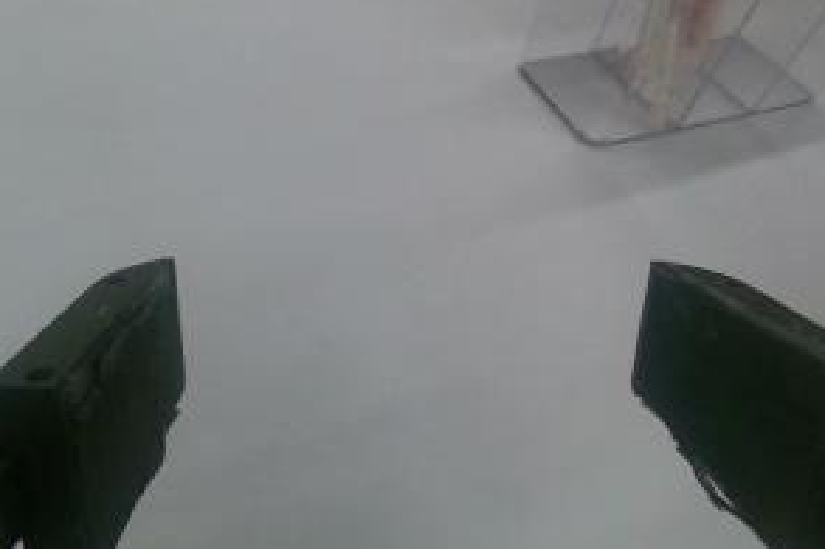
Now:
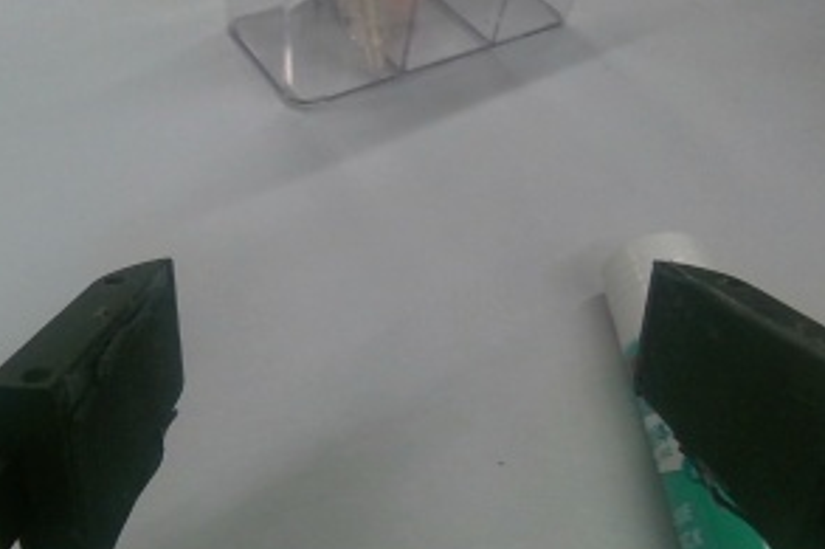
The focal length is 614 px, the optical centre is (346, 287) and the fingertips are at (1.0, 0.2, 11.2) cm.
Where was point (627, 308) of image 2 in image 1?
out of view
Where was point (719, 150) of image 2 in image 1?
out of view
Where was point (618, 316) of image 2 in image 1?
out of view
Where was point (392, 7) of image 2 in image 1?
[682, 71]
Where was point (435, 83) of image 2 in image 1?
[703, 140]
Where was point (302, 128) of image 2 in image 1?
[593, 165]
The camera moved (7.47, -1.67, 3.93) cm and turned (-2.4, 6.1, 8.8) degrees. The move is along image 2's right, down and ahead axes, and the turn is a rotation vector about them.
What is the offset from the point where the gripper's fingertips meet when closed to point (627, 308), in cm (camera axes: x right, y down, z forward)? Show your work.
Match in image 1: out of view, so can't triangulate
Estimated depth ≈ 14.9 cm
Right of the camera = (x - centre x) * depth / focal length = (627 - 346) * 14.9 / 614 = 6.8 cm
Down from the camera = (y - centre y) * depth / focal length = (308 - 287) * 14.9 / 614 = 0.5 cm
Offset = (right, down, depth) - fingertips = (6.8, 0.5, 14.9) - (1.0, 0.2, 11.2) = (5.8, 0.3, 3.7) cm
If I closed now, would that point be between the fingertips? no
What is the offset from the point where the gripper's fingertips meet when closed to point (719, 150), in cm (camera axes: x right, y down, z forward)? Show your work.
Match in image 1: out of view, so can't triangulate
Estimated depth ≈ 21.0 cm
Right of the camera = (x - centre x) * depth / focal length = (719 - 346) * 21.0 / 614 = 12.8 cm
Down from the camera = (y - centre y) * depth / focal length = (150 - 287) * 21.0 / 614 = -4.7 cm
Offset = (right, down, depth) - fingertips = (12.8, -4.7, 21.0) - (1.0, 0.2, 11.2) = (11.8, -4.9, 9.8) cm
If I closed now, would that point be between the fingertips? no
